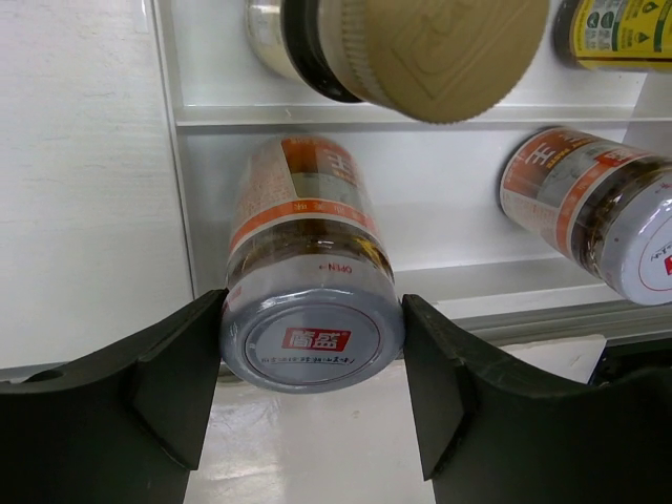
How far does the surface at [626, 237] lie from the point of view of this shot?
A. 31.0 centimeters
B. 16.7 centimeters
B. 16.7 centimeters
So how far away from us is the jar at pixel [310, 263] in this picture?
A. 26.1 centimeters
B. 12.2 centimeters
B. 12.2 centimeters
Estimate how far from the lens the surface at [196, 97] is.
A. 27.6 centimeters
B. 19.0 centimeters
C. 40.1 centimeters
B. 19.0 centimeters
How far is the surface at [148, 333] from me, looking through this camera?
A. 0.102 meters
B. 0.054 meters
A. 0.102 meters
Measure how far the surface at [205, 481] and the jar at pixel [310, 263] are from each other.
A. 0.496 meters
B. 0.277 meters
B. 0.277 meters
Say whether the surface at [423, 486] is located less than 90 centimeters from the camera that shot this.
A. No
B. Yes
B. Yes
